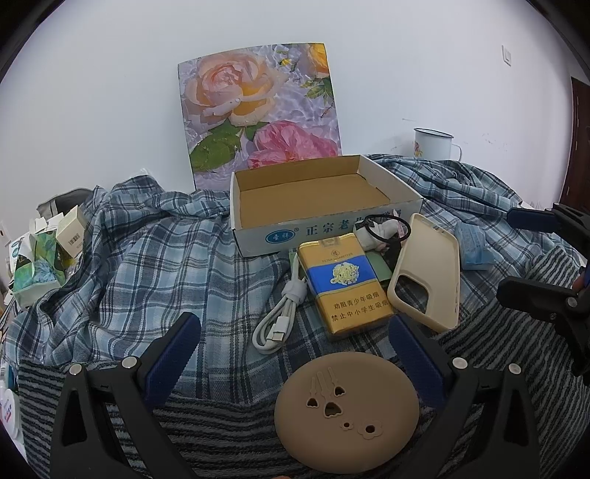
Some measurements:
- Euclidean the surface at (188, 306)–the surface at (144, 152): 0.387 meters
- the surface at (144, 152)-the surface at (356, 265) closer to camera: the surface at (356, 265)
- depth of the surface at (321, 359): 0.128 meters
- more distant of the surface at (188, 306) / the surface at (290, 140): the surface at (290, 140)
